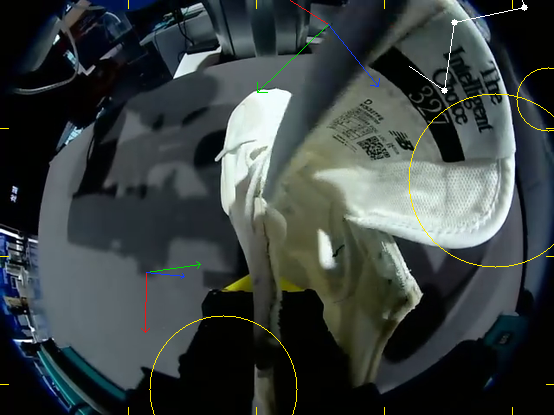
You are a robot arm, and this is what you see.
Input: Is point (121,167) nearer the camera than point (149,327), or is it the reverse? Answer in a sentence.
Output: Of point (121,167) and point (149,327), the camera is closer to point (149,327).
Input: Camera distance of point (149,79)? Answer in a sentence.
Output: From the lens, point (149,79) is about 150.9 cm away.
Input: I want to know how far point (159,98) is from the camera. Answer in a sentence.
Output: Relative to the camera, point (159,98) sits at a depth of 24.1 cm.
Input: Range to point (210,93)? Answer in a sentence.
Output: The depth of point (210,93) is 22.7 cm.
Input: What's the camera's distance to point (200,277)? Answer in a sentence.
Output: In this image, the depth of point (200,277) is roughly 16.6 cm.
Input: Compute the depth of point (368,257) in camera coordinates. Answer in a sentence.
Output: In camera coordinates, point (368,257) has a depth of 14.3 cm.
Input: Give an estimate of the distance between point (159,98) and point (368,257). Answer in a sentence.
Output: The estimated distance from point (368,257) to point (159,98) is 38.6 cm.
